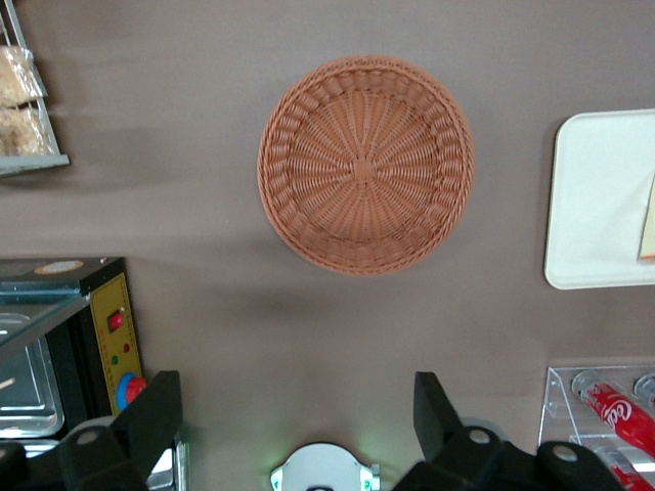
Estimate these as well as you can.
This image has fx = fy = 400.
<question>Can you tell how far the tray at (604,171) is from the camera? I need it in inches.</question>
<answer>23.1 in.</answer>
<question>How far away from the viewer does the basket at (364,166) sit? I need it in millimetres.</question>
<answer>It's 578 mm away.</answer>
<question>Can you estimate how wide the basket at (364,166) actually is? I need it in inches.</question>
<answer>Roughly 11.4 in.</answer>
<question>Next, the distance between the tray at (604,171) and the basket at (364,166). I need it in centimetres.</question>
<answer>Best guess: 35.7 cm.</answer>
